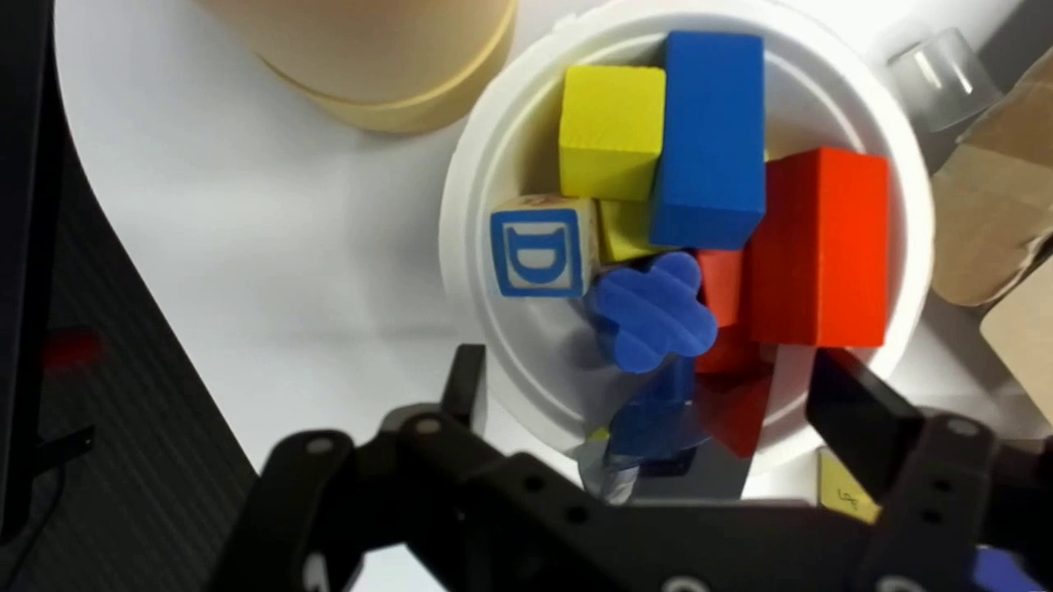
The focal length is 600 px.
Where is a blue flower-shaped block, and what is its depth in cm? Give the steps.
Position in the image: (655, 311)
Edges: (601, 331), (699, 300)
Apparent size = sqrt((699 - 601)^2 + (331 - 300)^2) = 103 px
True size: about 3.2 cm
Depth = focal length * true size / apparent size = 600 * 3.2 / 103 = 18.6 cm
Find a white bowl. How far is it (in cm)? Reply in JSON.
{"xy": [912, 197], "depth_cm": 18.3}
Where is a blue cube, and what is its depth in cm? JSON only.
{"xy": [712, 136], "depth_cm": 17.0}
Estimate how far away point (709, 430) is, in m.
0.188
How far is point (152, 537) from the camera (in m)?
1.121
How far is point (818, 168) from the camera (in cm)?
17.2
